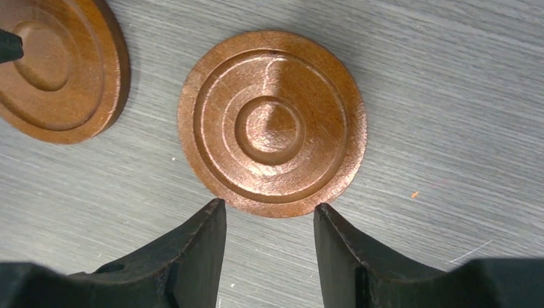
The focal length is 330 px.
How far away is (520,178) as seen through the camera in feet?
0.583

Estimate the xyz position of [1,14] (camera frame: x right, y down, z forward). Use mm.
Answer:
(-158, -81, 194)

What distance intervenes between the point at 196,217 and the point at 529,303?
4.04 inches

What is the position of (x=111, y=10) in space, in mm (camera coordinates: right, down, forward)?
(-90, -80, 187)

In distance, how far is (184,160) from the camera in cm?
21.5

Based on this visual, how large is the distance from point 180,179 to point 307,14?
0.130m

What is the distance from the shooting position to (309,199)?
0.642 feet

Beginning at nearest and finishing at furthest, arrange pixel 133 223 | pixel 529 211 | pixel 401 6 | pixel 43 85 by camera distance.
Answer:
pixel 401 6
pixel 529 211
pixel 43 85
pixel 133 223

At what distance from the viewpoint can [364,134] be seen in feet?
0.578

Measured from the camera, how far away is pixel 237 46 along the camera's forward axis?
0.561 feet

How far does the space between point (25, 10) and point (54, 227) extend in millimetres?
162

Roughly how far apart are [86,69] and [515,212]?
265 mm

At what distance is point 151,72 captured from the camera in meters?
0.197

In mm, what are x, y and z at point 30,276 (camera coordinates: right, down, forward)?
(-27, 13, 35)

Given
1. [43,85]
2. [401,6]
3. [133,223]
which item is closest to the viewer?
[401,6]

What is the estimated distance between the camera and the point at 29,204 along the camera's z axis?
25.7cm

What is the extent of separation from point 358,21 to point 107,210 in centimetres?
21.3

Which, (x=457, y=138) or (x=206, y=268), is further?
(x=457, y=138)

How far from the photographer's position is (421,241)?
204 mm

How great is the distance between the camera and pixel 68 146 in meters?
0.229

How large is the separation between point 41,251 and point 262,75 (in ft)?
0.817
